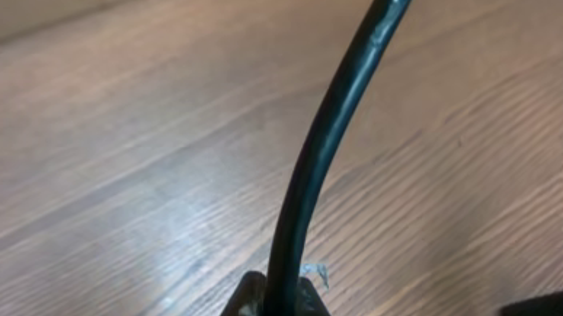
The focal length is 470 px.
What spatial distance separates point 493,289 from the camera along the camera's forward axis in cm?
47.7

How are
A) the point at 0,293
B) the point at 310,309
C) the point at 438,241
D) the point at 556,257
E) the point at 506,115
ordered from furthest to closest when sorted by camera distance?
the point at 506,115, the point at 556,257, the point at 438,241, the point at 0,293, the point at 310,309

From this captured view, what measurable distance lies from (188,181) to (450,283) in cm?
27.1

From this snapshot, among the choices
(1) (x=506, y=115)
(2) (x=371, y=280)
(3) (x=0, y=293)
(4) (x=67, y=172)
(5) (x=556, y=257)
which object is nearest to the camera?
(3) (x=0, y=293)

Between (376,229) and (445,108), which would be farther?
(445,108)

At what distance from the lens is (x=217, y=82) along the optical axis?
0.47 meters

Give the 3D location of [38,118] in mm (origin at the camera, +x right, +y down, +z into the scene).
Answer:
(-213, -35, 412)

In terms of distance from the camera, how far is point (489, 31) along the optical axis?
0.59 m

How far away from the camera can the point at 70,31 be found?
1.459ft

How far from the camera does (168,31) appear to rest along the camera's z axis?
0.47 metres

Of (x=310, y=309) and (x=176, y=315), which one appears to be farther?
(x=176, y=315)

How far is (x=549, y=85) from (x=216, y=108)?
424 millimetres

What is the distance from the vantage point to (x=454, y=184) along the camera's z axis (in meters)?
0.50

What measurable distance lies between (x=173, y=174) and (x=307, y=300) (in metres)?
0.36

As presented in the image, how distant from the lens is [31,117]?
41.1cm

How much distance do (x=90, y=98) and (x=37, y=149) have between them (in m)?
0.06

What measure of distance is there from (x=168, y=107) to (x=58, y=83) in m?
0.10

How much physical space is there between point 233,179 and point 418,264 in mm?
197

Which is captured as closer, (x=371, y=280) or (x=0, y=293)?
(x=0, y=293)

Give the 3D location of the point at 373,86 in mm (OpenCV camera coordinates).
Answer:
(101, -79, 515)

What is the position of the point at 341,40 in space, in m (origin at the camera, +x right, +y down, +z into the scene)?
(0.067, -0.132, 0.523)

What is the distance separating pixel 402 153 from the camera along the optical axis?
0.50m

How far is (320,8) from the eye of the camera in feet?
1.74
